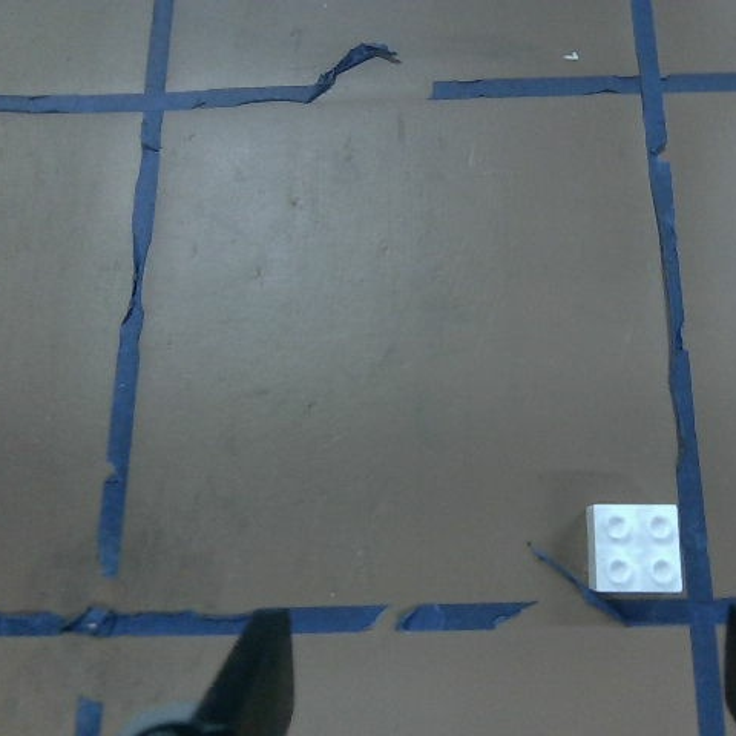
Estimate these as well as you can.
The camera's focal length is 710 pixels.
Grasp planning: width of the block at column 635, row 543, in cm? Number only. 3.4
